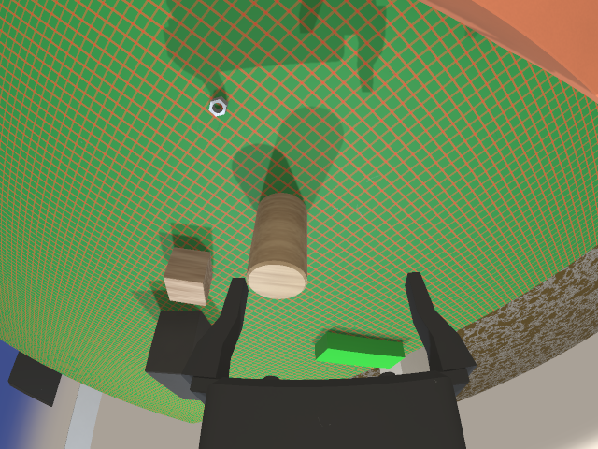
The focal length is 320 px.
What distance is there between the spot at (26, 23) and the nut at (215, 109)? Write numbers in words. One hundred fifty-one millimetres.
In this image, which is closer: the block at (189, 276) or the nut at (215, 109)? The nut.
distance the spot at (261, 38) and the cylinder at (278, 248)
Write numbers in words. One hundred fifteen millimetres.
